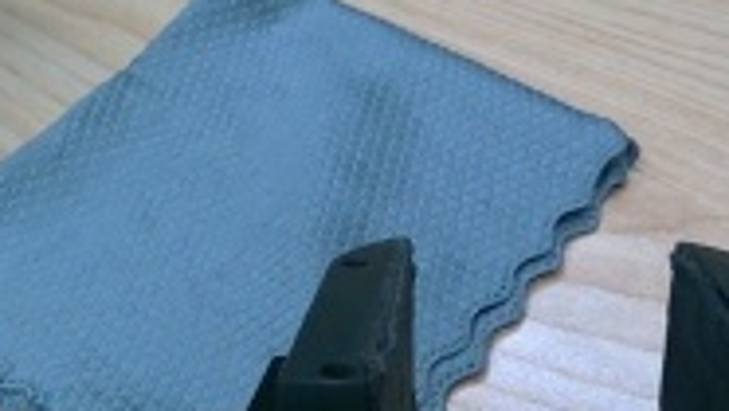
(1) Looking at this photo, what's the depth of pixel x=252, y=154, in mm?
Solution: Somewhere near 204 mm.
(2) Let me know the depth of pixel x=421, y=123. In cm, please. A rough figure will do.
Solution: I'd say 20 cm.
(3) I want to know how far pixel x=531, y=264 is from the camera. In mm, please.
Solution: Looks like 168 mm.
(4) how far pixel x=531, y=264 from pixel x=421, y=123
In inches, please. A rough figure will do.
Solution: Around 2 in, point to point.
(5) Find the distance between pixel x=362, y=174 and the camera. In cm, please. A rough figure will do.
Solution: Roughly 19 cm.
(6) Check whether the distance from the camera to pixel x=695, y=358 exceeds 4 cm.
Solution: Yes
